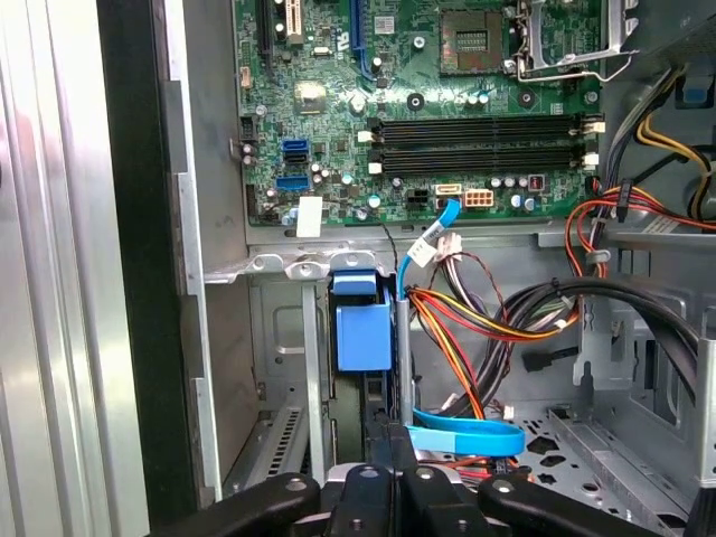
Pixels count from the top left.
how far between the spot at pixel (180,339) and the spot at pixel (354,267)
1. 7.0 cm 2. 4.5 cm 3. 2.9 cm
1
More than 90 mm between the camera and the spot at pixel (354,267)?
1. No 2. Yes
2
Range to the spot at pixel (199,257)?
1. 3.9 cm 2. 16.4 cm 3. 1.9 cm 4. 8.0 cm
2
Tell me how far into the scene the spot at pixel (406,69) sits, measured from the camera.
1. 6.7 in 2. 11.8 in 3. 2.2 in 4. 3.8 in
2
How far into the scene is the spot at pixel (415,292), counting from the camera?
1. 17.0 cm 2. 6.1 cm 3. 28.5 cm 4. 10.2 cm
3
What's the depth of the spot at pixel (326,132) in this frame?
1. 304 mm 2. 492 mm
1
